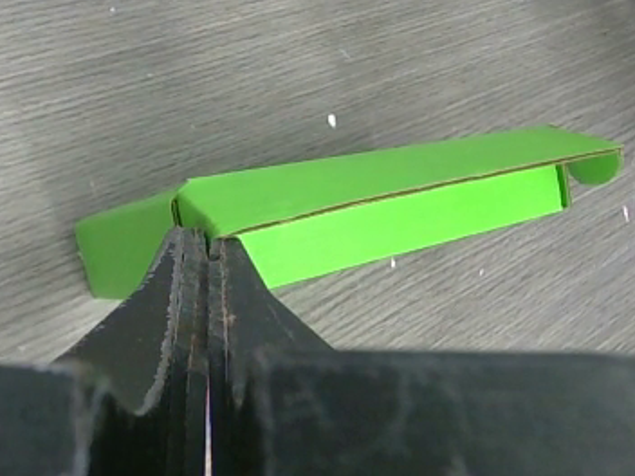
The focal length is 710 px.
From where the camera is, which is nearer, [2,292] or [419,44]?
[2,292]

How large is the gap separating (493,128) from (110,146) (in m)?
0.18

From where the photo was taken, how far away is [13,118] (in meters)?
0.21

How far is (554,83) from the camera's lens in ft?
1.19

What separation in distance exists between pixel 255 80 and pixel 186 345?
18.8 cm

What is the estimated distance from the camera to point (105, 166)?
0.739 ft

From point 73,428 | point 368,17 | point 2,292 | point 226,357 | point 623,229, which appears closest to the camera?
point 73,428

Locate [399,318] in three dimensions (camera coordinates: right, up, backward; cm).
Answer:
(3.2, -3.1, -29.2)

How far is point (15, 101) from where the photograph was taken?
0.21 m

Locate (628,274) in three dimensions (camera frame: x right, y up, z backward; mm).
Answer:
(154, -17, -380)

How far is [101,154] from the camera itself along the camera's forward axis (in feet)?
0.74

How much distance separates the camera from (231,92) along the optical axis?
0.26 meters

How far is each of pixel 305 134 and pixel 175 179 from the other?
5.9 cm

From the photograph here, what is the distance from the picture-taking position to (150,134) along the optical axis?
236mm

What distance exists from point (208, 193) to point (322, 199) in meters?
0.03

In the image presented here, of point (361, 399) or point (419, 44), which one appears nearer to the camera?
point (361, 399)

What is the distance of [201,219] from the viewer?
145 mm

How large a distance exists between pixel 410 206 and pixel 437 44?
15.2 centimetres

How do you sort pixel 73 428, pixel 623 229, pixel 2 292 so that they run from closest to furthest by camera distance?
pixel 73 428 < pixel 2 292 < pixel 623 229

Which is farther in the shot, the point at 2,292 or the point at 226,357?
the point at 2,292

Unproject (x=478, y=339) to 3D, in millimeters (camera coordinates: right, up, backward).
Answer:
(67, -42, -316)

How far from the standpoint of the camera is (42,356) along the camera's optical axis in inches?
8.25

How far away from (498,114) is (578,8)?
9.4 cm
